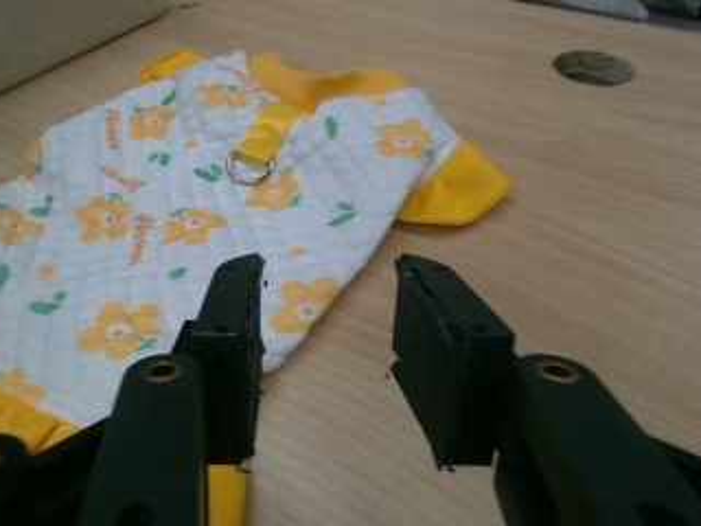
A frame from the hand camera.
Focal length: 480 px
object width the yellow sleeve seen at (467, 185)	28 millimetres.
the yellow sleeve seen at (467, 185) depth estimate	227 millimetres.
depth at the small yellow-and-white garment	211 millimetres.
